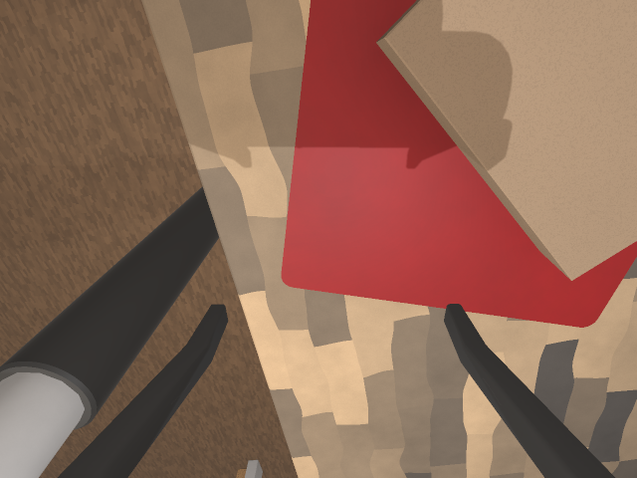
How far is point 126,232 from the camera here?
1171 mm

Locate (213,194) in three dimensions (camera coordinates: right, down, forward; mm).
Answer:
(-73, -31, 249)

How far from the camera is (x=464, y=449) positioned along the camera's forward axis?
36.2 centimetres

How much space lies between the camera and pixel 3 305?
1.334 meters

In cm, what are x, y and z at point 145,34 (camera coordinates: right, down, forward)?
(-43.6, -52.0, 91.1)

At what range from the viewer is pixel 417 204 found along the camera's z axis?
0.243m

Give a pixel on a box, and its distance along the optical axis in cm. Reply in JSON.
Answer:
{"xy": [572, 114], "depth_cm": 17.3}

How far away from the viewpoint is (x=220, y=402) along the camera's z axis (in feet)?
4.983

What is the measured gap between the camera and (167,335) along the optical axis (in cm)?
136.1

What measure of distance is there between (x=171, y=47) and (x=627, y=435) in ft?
1.724

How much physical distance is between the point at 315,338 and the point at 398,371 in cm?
8.5

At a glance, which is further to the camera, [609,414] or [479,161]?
[609,414]

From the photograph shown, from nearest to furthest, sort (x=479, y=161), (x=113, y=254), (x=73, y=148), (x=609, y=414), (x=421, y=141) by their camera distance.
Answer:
(x=479, y=161), (x=421, y=141), (x=609, y=414), (x=73, y=148), (x=113, y=254)

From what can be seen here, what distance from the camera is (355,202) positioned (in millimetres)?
245

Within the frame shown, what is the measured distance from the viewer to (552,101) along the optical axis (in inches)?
6.74

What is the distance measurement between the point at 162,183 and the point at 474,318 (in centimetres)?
103.0

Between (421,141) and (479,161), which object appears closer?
(479,161)

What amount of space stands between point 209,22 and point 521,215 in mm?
212
